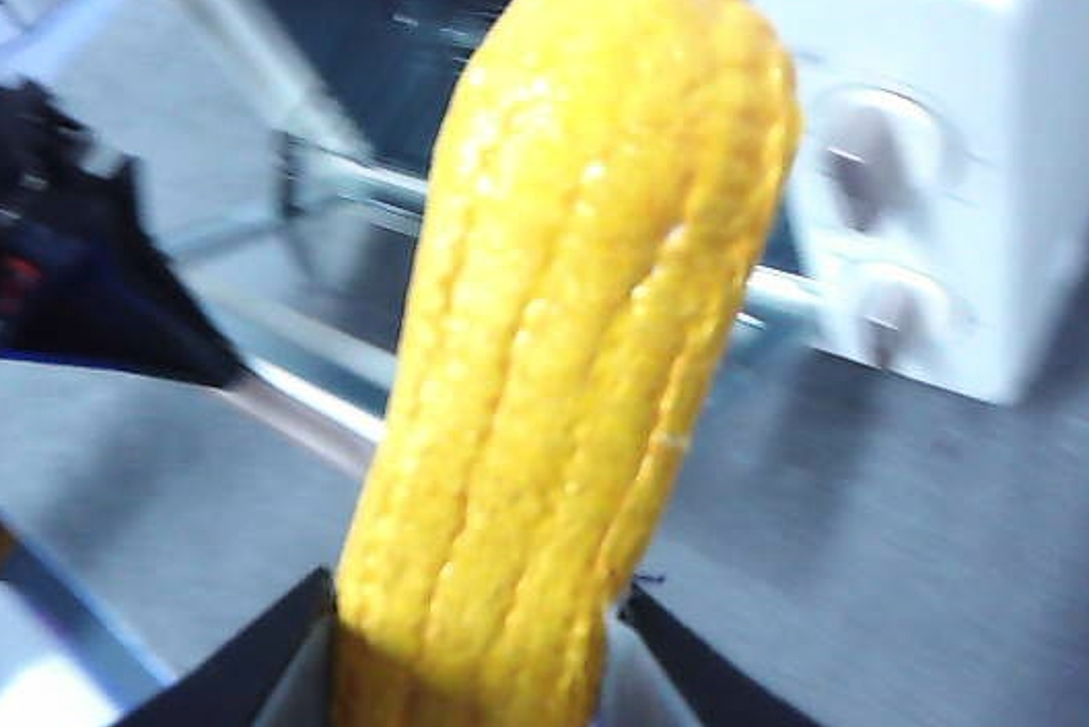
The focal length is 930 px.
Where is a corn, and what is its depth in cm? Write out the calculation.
Pixel: (567, 373)
Edges: (394, 392), (670, 487)
Apparent size = √((670 - 394)² + (487 - 392)²) = 292 px
Real size ≈ 3.3 cm
Distance from the camera = focal length · real size / apparent size = 930 · 3.3 / 292 = 10.5 cm
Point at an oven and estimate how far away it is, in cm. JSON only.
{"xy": [1032, 124], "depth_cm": 23.0}
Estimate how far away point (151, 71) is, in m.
0.772
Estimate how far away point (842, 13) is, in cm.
22.3
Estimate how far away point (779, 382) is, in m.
0.405
